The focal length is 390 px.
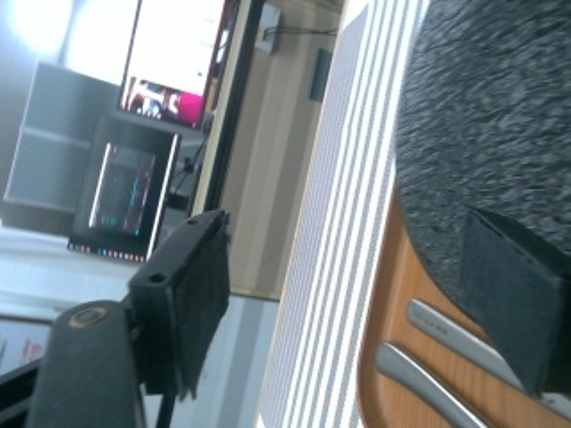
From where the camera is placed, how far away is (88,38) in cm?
204.9

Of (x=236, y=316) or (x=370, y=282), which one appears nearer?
(x=370, y=282)

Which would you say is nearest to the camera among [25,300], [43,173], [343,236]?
[343,236]

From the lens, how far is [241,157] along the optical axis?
1470 mm

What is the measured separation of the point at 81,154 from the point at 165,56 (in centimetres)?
67.0

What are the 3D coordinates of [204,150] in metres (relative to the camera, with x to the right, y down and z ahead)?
(-0.393, -0.309, 1.911)

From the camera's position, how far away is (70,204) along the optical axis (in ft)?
6.38

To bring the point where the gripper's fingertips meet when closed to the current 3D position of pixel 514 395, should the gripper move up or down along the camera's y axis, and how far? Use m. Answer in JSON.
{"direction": "down", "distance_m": 0.055}

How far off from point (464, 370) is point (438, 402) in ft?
0.06

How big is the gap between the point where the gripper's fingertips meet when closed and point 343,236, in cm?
20.7

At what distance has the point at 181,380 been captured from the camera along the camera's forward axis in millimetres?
71

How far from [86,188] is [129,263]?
37.3cm

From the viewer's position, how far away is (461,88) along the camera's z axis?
0.17 meters

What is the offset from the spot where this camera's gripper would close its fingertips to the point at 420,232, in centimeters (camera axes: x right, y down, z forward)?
(4.4, 0.1, 5.7)

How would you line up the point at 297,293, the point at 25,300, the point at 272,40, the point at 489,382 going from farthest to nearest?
the point at 272,40 → the point at 25,300 → the point at 297,293 → the point at 489,382

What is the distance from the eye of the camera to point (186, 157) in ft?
6.73

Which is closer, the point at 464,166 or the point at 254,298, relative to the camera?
the point at 464,166

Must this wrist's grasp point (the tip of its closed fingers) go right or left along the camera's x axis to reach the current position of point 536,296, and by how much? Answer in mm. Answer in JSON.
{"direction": "right", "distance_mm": 30}

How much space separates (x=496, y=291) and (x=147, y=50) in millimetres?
1859

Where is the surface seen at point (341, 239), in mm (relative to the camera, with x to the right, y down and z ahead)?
(47, 21, 321)

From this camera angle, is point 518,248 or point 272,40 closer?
point 518,248

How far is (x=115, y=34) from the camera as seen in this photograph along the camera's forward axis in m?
2.07

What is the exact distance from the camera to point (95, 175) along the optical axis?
172.1 centimetres

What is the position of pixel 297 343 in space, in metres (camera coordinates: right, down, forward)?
(0.012, 0.123, 0.369)

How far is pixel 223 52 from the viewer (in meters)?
1.75

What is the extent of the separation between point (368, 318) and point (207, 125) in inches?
65.14

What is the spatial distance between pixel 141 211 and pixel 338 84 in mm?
1505
